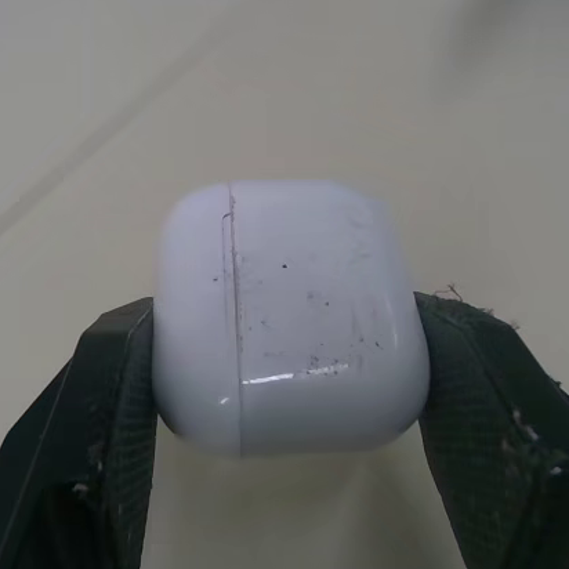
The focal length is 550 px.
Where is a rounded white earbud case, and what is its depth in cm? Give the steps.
Location: (290, 350)
Edge pixels: (155, 318), (419, 318)
Size in pixels = 419 - 155 = 264 px
True size ≈ 4.1 cm
Depth = focal length · true size / size in pixels = 550 · 4.1 / 264 = 8.5 cm
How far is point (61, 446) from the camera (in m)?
0.062
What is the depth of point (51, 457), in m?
0.061
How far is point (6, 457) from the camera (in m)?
0.063
